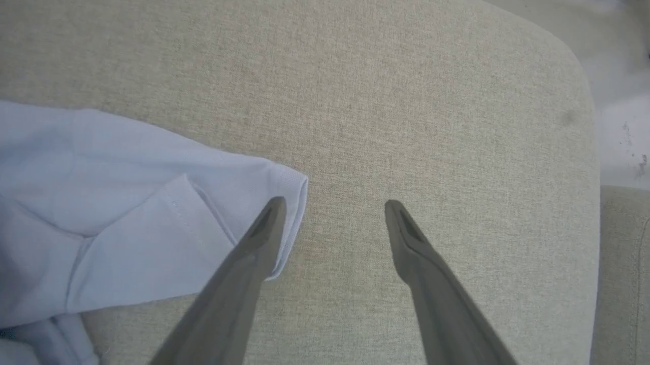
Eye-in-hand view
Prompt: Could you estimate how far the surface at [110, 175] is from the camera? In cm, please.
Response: 12.4 centimeters, roughly.

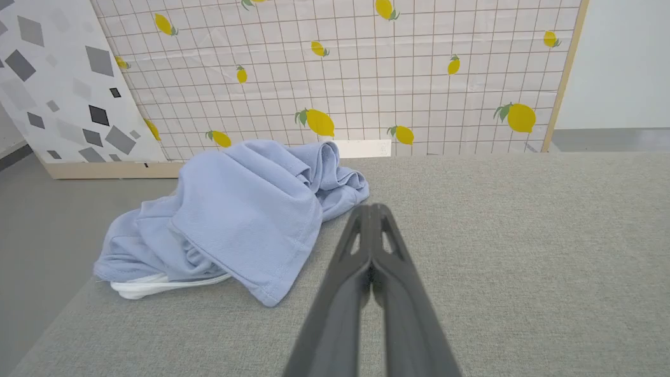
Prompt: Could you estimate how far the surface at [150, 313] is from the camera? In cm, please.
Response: 27.8 centimeters, roughly.

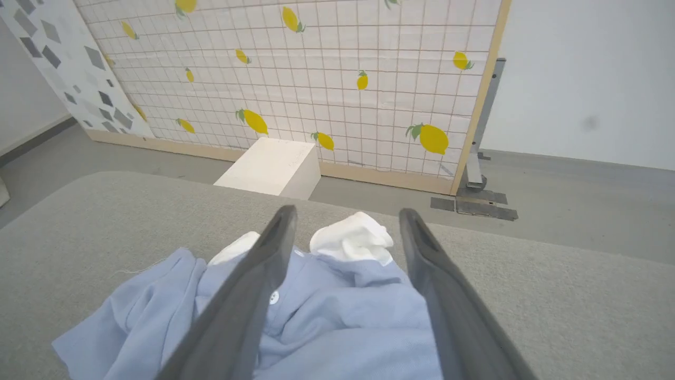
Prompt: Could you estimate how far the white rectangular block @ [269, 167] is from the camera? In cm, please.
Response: 80.8 centimeters, roughly.

